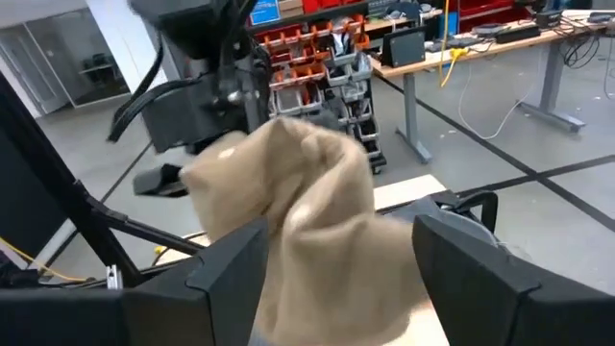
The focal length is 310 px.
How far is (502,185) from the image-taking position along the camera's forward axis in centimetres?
202.5

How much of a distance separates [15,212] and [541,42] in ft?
13.08

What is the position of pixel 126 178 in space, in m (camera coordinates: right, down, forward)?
(-2.014, 0.039, 3.395)

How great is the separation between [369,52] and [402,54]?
0.23 meters

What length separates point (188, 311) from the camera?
52 millimetres

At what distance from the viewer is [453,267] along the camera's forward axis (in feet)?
0.26

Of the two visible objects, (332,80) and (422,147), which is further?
(422,147)

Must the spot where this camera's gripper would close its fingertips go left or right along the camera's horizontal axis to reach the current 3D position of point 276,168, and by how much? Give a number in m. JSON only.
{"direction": "left", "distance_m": 0.028}

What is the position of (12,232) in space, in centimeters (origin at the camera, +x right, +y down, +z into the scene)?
(-217.4, 42.1, 225.2)

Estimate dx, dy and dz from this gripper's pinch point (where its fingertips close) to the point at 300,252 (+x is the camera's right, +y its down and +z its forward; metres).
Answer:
(-0.014, 0.013, 0.017)

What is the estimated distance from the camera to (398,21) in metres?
3.94

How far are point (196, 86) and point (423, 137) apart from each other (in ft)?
9.32

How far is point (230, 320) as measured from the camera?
0.231 feet

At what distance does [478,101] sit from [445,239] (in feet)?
11.95

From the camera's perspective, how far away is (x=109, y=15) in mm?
4945

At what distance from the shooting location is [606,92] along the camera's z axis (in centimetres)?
277.3

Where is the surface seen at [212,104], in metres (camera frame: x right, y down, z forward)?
(-0.062, -0.045, 0.199)

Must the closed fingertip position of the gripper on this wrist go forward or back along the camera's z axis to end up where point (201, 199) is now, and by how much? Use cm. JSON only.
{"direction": "forward", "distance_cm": 6.3}

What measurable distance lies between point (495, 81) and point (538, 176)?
1949mm

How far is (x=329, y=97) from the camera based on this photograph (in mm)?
2228

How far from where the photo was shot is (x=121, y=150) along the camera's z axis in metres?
4.08

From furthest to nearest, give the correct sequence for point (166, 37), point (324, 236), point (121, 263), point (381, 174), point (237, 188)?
point (381, 174) → point (121, 263) → point (166, 37) → point (237, 188) → point (324, 236)

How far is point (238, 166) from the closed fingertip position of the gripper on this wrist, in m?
0.08

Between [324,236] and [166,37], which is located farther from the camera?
[166,37]

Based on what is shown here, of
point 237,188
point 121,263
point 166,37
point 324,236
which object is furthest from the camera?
point 121,263

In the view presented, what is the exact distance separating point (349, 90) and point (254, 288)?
217.1 cm

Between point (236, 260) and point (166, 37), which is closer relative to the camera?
point (236, 260)
